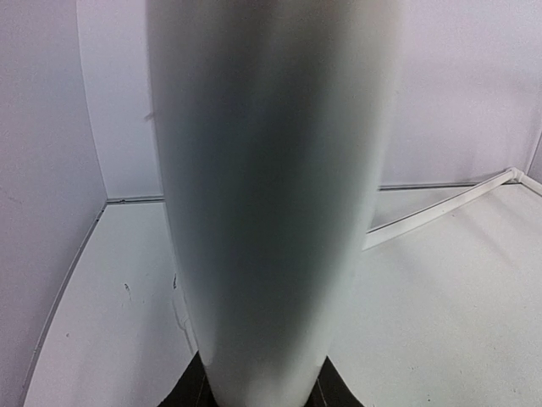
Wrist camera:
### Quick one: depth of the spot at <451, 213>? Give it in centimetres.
It's about 46.9 cm away.

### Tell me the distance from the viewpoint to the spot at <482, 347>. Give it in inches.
The spot at <482, 347> sits about 9.3 in away.

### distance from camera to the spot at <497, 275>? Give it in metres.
Estimated at 0.326 m.

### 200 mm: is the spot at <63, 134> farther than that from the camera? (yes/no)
Yes.

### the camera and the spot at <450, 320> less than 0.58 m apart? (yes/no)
Yes.

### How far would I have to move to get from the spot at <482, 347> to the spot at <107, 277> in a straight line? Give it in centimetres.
Somewhere around 47.2 cm.

